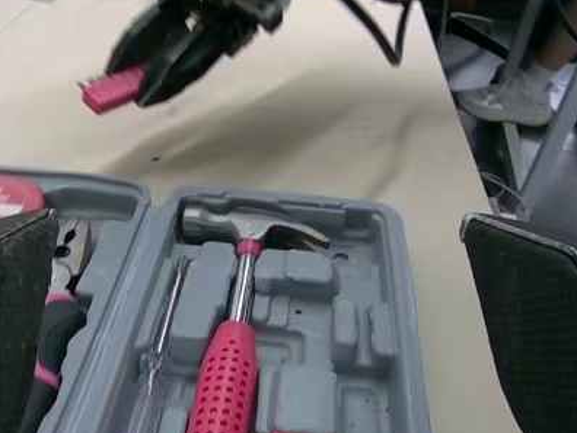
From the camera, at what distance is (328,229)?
29.3 centimetres

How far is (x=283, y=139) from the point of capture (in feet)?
1.267

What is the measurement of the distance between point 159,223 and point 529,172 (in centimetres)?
111.6

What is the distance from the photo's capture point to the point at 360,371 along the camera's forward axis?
0.224 metres

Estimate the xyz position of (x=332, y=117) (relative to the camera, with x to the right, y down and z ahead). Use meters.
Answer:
(0.030, -0.070, 0.416)

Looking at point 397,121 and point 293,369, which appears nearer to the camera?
point 293,369

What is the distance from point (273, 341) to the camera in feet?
0.776

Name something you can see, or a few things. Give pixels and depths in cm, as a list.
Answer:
- pink-handled hammer (225, 406): 19.4 cm

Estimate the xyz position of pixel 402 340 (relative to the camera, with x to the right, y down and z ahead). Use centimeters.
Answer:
(4.5, 4.9, 22.6)

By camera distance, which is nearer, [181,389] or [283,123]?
[181,389]

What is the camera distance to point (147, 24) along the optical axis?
1.045 ft

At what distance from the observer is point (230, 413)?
192 millimetres

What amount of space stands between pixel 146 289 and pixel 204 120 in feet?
0.627

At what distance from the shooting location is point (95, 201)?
285 mm

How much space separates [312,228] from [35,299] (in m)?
0.215

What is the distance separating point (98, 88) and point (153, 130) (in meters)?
0.074

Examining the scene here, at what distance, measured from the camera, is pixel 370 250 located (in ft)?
0.969

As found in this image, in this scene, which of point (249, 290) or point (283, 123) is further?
point (283, 123)
